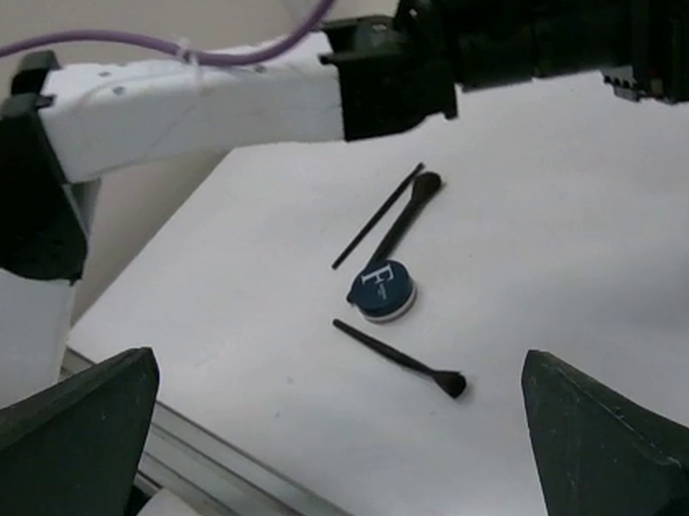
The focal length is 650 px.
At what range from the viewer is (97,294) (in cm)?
96.2

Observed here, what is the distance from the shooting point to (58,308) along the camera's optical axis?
46.9cm

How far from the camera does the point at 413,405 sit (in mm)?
569

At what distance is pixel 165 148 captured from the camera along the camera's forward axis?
0.40 m

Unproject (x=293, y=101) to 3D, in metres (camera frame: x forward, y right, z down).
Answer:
(0.393, -0.030, -0.094)

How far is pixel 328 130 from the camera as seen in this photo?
0.41 metres

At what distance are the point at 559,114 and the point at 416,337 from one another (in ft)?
1.08

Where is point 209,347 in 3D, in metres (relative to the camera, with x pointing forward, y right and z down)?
(0.739, -0.154, 0.103)

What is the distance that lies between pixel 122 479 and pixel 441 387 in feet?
1.52

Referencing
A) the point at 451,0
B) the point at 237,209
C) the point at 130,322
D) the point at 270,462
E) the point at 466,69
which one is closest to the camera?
the point at 451,0

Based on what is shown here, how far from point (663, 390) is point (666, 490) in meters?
0.46

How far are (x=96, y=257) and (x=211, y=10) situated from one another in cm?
42.6

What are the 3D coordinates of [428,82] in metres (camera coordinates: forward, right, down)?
(0.399, 0.052, -0.107)

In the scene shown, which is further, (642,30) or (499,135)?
(499,135)

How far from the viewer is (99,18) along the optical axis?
0.91 meters

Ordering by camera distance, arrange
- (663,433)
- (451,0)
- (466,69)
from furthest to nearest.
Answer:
1. (466,69)
2. (451,0)
3. (663,433)

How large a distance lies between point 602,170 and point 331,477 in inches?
16.12

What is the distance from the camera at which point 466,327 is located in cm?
60.1

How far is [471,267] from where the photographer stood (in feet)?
2.13

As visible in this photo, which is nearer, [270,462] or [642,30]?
[642,30]

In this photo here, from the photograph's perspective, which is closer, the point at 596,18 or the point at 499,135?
the point at 596,18

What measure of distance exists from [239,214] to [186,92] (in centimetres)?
51.6

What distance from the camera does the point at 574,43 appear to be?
398 millimetres
